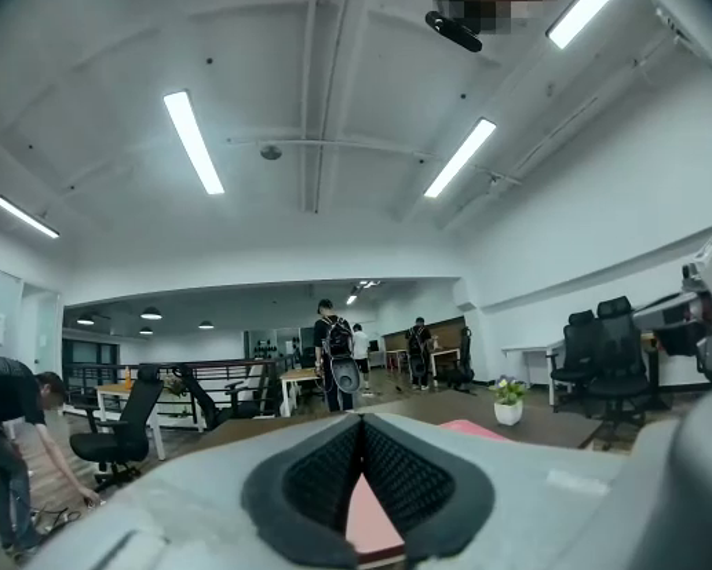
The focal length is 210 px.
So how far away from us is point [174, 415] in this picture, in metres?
Looks like 2.056 m.
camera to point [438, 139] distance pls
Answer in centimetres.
It's roughly 220.8 cm from the lens.
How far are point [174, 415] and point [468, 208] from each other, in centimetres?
It's about 550.5 cm.
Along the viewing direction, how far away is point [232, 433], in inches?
It's about 24.8 in away.
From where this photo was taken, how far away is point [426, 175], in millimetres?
I'd estimate 2765 mm.
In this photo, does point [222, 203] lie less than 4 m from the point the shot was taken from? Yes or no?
Yes
